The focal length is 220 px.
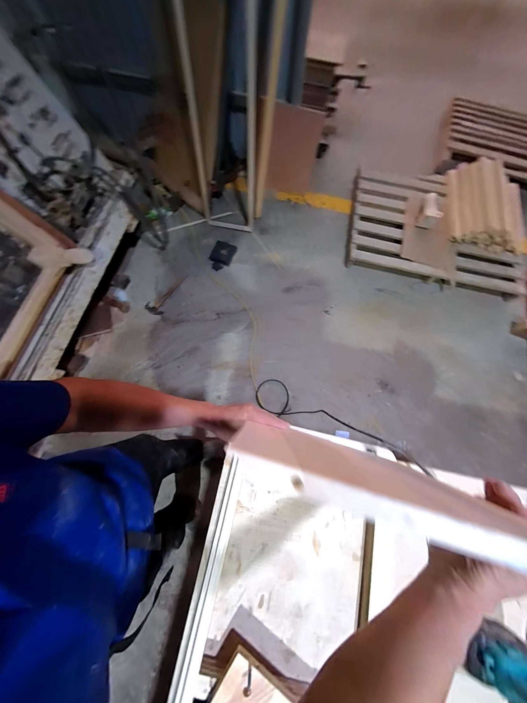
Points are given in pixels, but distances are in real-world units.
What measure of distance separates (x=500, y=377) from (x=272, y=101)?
2.196m

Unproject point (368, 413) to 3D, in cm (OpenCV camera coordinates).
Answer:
(63.8, 37.4, 134.2)

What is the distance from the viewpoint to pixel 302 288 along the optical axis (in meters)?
1.551

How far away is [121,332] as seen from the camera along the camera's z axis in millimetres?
1333

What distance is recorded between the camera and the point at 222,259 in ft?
5.070

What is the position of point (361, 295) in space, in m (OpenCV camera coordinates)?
(0.676, -0.384, 1.528)

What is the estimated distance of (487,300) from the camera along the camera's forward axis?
147.8 cm

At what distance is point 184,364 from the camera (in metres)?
1.367

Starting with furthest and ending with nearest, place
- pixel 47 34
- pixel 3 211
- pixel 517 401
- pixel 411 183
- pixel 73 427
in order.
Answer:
pixel 411 183 > pixel 517 401 > pixel 47 34 > pixel 3 211 > pixel 73 427

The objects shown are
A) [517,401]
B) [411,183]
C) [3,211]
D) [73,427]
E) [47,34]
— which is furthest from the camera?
[411,183]

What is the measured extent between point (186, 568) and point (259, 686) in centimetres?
89.4

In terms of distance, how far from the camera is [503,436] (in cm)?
133.4

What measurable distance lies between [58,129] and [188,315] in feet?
3.165

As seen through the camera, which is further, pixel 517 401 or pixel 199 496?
pixel 517 401

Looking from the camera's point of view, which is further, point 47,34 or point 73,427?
point 47,34

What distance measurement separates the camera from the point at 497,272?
1.477m

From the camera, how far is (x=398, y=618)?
0.239m

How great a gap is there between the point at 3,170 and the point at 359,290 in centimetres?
184.6

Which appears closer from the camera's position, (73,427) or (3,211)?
(73,427)

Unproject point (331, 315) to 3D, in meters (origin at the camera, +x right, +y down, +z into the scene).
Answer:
(0.458, -0.239, 1.492)

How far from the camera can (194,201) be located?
1.571 metres

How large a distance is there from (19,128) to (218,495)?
1.549 meters

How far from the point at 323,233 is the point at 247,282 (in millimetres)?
683
